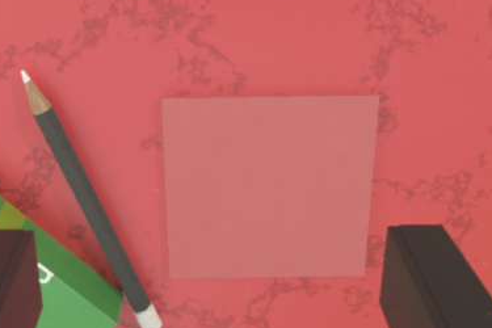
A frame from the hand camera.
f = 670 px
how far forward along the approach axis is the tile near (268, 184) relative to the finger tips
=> 16.5 cm
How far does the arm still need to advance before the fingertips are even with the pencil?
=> 16.0 cm
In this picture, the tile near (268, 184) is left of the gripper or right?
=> Right
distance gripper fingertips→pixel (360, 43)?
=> 18.1 cm
